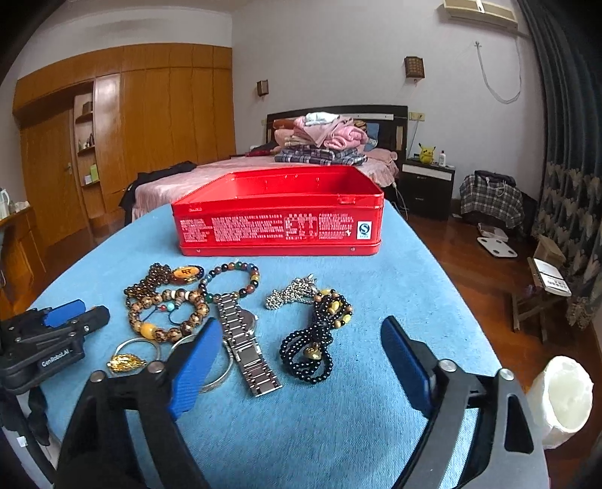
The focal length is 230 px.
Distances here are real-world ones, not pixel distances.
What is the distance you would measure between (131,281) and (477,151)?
8.335 ft

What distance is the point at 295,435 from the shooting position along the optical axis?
0.09 meters

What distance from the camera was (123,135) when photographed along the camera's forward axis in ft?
6.62

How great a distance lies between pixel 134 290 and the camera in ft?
0.62

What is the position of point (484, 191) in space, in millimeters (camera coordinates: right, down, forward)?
(1571, -558, 1464)

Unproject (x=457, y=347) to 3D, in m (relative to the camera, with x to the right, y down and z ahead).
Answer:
(0.111, 0.064, 0.127)

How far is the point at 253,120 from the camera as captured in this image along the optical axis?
10.134 feet

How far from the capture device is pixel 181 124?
264.3 cm

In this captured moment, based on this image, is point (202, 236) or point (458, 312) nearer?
point (458, 312)

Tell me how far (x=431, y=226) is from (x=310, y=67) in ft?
7.81

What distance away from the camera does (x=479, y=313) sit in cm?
79.2

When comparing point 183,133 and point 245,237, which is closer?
point 245,237

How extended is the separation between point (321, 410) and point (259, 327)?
0.08 metres

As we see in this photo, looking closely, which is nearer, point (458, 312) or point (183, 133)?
point (458, 312)

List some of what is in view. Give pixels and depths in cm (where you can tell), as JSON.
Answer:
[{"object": "white bin", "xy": [564, 395]}, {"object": "open red tin box", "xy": [278, 222], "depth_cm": 23.7}, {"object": "metal watch", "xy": [245, 340], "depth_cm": 14.3}]

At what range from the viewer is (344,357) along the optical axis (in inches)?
5.36

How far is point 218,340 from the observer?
10.4 cm

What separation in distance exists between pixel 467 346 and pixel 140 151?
11.444ft
